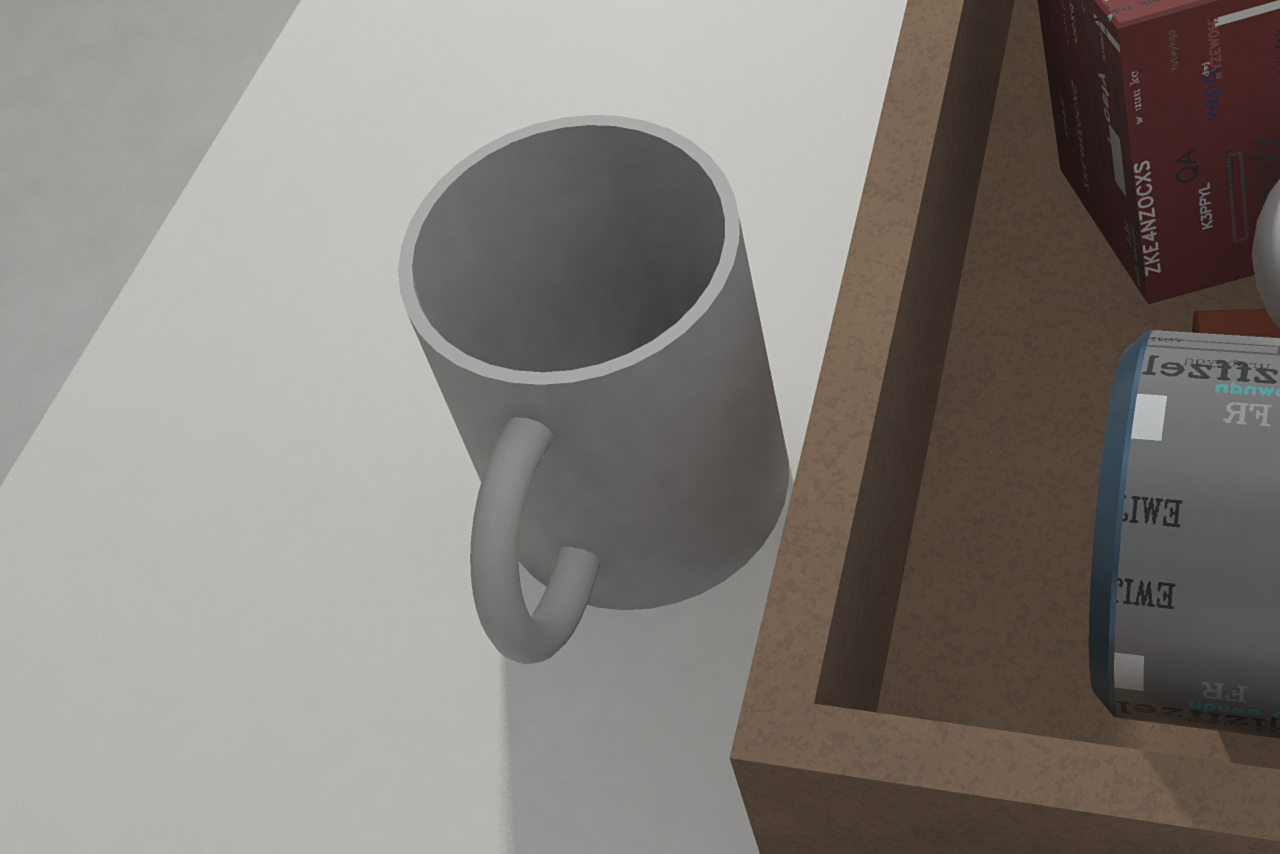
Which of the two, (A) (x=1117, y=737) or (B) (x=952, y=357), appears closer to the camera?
(A) (x=1117, y=737)

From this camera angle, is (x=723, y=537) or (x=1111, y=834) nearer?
(x=1111, y=834)

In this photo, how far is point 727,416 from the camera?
42.1cm

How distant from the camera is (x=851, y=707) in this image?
0.398m

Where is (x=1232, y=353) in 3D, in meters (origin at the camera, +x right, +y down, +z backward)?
(0.107, -0.013, -0.354)

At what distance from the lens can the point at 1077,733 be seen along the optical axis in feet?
1.383

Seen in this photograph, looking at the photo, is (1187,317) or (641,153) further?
(1187,317)

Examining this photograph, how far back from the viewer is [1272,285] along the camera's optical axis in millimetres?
409

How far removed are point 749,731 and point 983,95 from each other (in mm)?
215

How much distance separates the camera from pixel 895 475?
1.392 feet

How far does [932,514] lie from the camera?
0.459 m

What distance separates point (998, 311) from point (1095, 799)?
17.8cm

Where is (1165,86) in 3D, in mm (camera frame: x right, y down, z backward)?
(113, -74, -424)

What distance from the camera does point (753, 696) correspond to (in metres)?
0.360

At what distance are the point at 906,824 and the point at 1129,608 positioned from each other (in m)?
0.058

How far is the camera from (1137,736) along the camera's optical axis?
0.419 metres

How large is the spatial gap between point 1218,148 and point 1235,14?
0.032 metres
